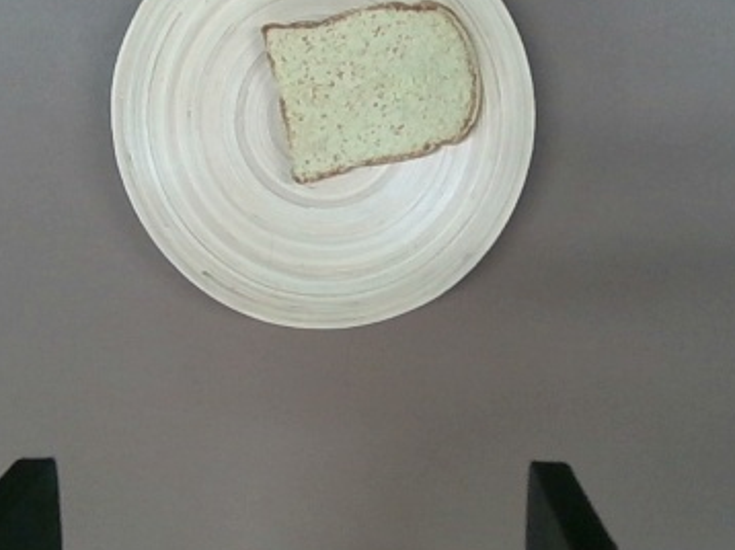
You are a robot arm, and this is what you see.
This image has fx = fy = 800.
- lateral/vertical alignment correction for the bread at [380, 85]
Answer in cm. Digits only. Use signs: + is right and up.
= 3.6, 11.4
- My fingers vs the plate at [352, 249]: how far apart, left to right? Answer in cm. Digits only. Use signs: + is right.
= 1.6
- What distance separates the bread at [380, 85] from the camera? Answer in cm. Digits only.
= 56.7
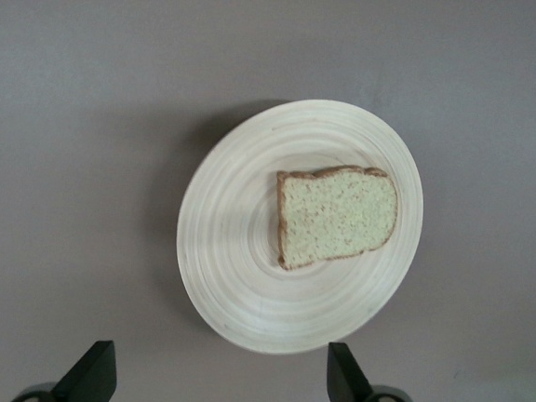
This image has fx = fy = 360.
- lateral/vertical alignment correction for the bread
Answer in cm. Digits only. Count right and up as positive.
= 11.9, 5.8
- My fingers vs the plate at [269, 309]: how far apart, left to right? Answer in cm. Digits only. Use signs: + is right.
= 4.2
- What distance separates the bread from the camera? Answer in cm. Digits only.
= 42.2
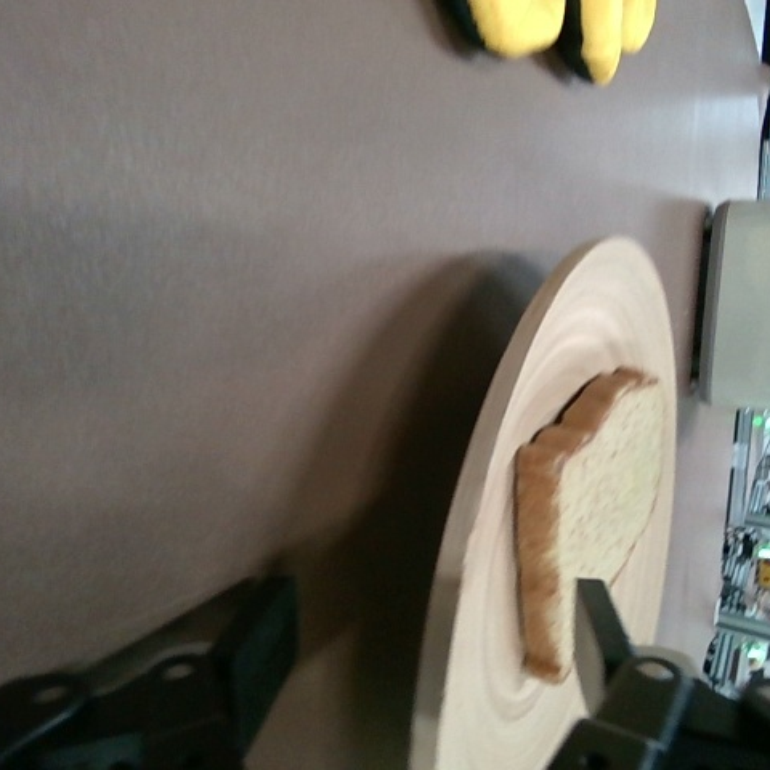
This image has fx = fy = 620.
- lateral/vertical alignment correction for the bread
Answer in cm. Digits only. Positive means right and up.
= 5.8, 2.0
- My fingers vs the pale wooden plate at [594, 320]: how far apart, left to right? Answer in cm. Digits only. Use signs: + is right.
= 6.2
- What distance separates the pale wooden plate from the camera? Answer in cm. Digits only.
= 26.8
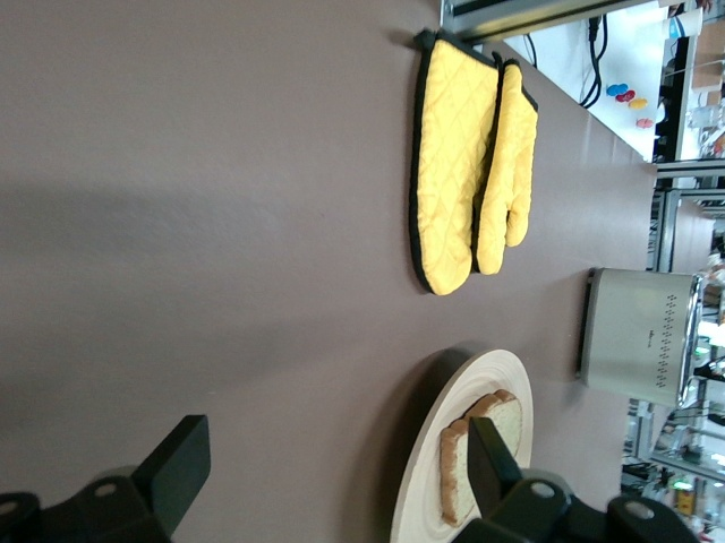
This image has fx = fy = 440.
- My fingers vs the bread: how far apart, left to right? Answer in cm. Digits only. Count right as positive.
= 15.8
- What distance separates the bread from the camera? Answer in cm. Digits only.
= 48.6
